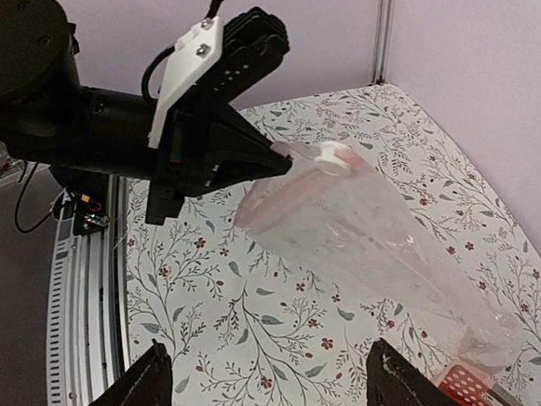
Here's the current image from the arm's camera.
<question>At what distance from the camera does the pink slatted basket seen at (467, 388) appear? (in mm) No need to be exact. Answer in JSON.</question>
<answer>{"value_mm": 282}</answer>
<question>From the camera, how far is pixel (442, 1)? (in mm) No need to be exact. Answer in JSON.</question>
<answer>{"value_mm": 501}</answer>
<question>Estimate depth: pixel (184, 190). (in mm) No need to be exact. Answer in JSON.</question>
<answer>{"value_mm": 180}</answer>
